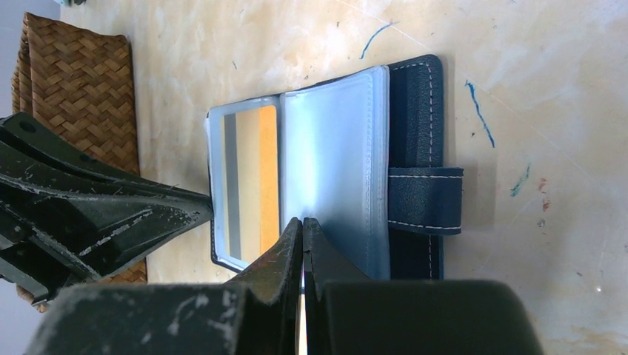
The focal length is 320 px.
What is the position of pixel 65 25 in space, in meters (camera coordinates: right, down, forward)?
(-0.229, -0.142, 0.292)

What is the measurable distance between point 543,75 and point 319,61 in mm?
93

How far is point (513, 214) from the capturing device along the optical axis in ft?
0.331

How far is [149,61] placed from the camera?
29.8cm

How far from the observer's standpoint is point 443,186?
10.5cm

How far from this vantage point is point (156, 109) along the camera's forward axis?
288mm

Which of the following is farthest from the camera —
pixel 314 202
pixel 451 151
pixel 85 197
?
pixel 85 197

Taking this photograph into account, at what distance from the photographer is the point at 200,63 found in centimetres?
23.3

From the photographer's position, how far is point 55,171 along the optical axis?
0.173m

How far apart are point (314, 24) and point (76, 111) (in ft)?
0.816

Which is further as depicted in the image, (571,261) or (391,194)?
(391,194)

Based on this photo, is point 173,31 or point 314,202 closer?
point 314,202

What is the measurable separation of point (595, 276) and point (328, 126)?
101mm

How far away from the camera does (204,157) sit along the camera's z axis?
9.08 inches

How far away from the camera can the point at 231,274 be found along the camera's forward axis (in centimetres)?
21.0

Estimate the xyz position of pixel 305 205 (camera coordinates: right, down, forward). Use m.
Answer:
(-0.004, 0.012, 0.148)

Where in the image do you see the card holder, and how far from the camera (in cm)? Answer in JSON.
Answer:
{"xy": [415, 111], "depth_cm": 11.5}
